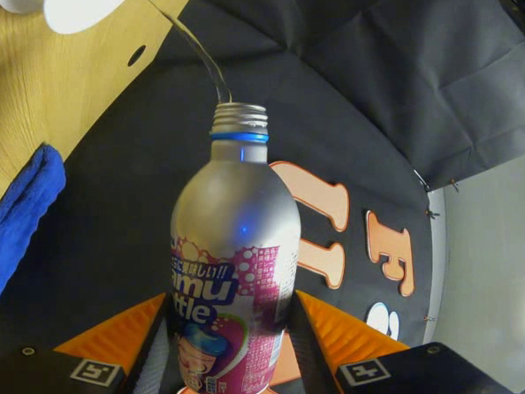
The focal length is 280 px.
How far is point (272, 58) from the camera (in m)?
0.723
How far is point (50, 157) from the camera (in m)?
0.331
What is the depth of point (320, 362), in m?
0.074
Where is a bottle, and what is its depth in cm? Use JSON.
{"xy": [236, 217], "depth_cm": 10.5}
